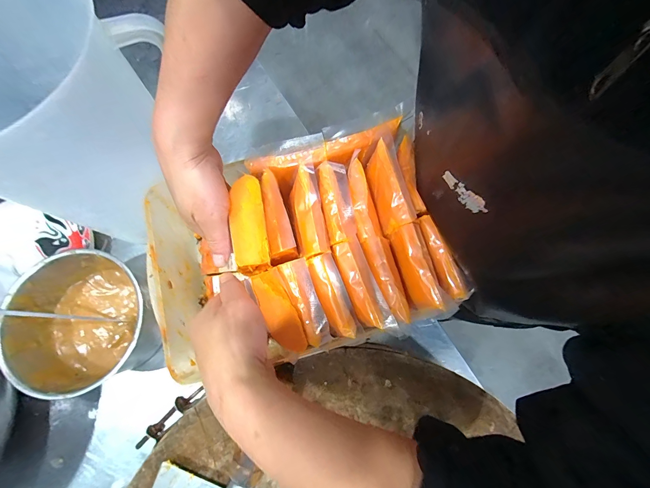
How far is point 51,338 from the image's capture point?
1.217ft

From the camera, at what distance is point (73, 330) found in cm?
38.7

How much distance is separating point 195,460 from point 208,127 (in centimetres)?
30.0

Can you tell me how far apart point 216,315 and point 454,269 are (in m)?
0.213

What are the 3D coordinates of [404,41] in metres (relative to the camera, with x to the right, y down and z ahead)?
(0.379, -0.959, 1.450)

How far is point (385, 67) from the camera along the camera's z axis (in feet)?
4.878

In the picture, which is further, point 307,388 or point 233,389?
point 307,388

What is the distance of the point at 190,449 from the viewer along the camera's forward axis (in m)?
0.286

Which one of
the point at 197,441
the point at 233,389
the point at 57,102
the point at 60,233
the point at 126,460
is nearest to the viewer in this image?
the point at 233,389

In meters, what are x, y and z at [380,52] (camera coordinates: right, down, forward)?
(0.257, -0.894, 1.427)

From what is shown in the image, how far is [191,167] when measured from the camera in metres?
0.251

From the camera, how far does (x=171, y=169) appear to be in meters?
0.248

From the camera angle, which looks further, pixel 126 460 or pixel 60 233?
pixel 60 233

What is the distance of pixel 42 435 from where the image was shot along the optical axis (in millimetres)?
396

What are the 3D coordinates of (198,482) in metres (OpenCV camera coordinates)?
(-0.111, 0.209, 0.268)

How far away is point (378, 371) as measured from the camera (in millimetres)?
304

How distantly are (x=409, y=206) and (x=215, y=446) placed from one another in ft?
0.955

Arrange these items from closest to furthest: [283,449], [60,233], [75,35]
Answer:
[283,449] → [75,35] → [60,233]

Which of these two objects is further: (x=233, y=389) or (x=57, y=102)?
(x=57, y=102)

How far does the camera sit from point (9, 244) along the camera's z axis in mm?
424

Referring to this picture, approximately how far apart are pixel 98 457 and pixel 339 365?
332 mm

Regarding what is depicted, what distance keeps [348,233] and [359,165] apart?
78mm
